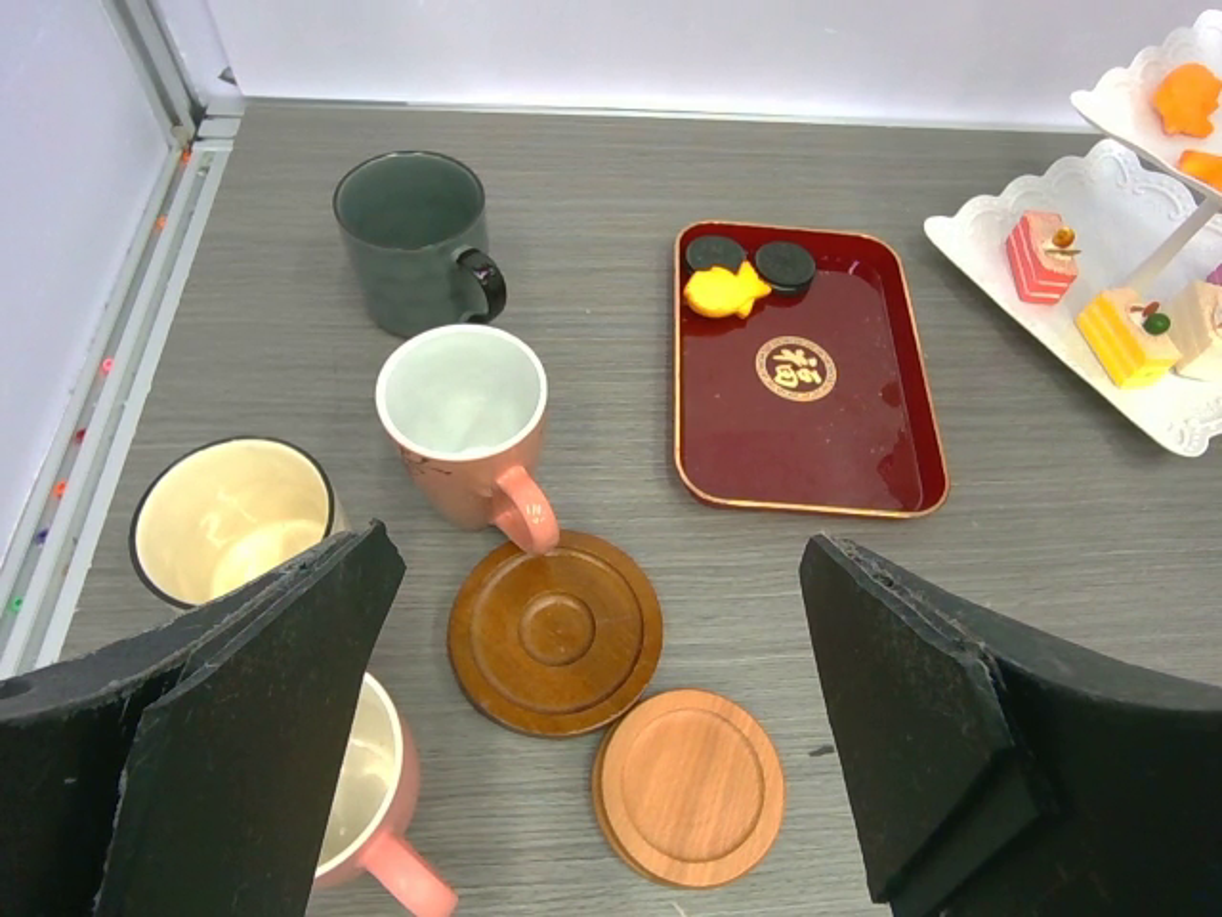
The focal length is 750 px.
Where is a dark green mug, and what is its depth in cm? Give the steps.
Location: (409, 209)
Edges: (350, 257), (486, 226)
Span in the image = √((486 − 350)² + (257 − 226)²) = 139 px
Real span ≈ 8.3 cm
Distance from the camera = focal length × real span ÷ span in the image = 750 × 8.3 ÷ 139 = 44.8 cm
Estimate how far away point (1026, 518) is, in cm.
46.2
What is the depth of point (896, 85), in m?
0.67
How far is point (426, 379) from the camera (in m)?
0.39
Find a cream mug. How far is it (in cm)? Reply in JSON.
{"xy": [239, 505], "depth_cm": 37.7}
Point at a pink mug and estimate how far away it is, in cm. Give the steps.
Location: (461, 396)
Edges: (456, 325), (472, 528)
Span in the image = √((472 − 456)² + (528 − 325)²) = 204 px
Real span ≈ 11.1 cm
Distance from the camera = focal length × real span ÷ span in the image = 750 × 11.1 ÷ 204 = 40.8 cm
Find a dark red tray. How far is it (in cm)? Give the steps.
Location: (850, 449)
Edges: (674, 369), (923, 369)
Span in the image = 923 − 674 = 249 px
Real span ≈ 16.6 cm
Distance from the camera = focal length × real span ÷ span in the image = 750 × 16.6 ÷ 249 = 50.0 cm
